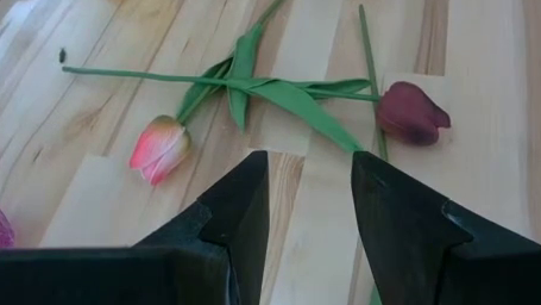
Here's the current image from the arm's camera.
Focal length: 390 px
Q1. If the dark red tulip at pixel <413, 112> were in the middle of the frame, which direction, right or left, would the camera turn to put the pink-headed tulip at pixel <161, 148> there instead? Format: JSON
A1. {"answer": "left"}

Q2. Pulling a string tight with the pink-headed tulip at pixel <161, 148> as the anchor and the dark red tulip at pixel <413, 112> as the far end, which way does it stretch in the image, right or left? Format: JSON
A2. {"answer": "right"}

